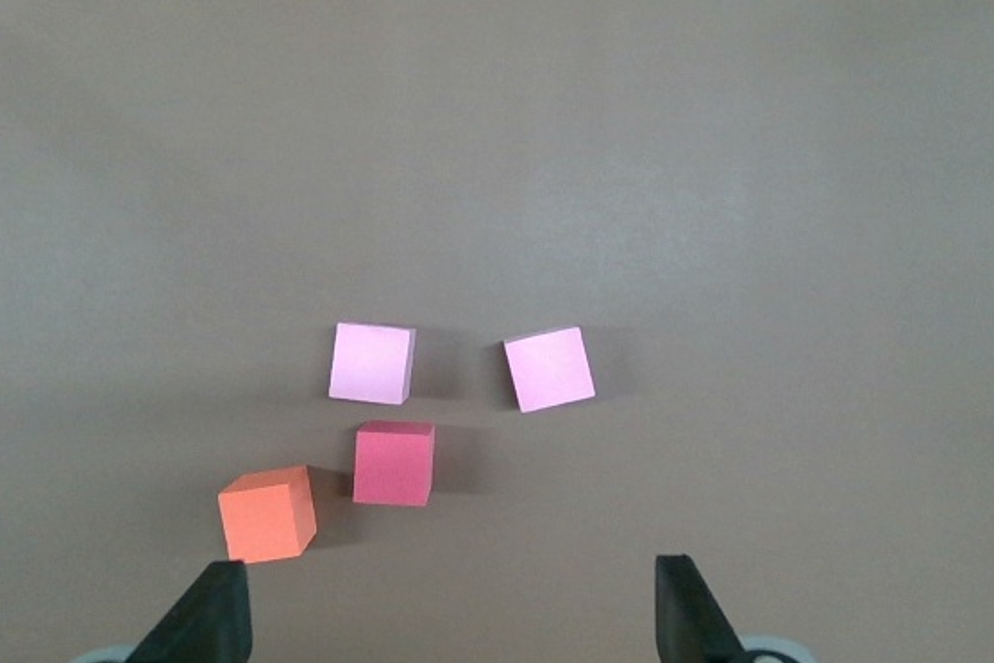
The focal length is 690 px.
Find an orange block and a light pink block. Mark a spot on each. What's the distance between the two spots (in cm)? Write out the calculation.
Orange block: pixel (267, 508), depth ~ 56.5 cm
Light pink block: pixel (549, 361), depth ~ 56.6 cm
Offset across the image ~ 26.1 cm
Depth offset = 56.6 - 56.5 = 0.1 cm
Straight-line distance = sqrt(offset across the image**2 + depth offset**2) = sqrt(26.1**2 + 0.1**2) = 26.1 cm
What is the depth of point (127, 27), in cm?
61.9
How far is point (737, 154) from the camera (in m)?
0.619
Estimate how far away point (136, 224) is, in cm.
62.4
